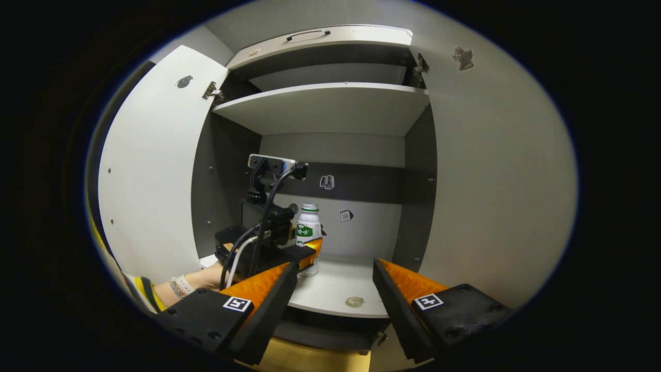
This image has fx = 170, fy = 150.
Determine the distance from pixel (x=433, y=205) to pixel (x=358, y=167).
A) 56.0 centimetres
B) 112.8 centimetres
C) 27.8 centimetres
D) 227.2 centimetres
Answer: C) 27.8 centimetres
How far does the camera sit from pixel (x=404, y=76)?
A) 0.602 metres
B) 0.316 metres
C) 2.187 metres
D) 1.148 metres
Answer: B) 0.316 metres
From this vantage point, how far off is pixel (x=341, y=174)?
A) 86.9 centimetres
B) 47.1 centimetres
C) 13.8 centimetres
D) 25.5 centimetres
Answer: B) 47.1 centimetres
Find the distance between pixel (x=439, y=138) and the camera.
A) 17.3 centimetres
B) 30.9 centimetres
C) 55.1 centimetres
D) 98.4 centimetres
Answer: A) 17.3 centimetres
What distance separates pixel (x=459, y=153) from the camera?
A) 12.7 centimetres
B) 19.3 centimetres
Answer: A) 12.7 centimetres
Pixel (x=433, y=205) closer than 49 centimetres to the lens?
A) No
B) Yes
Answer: B) Yes
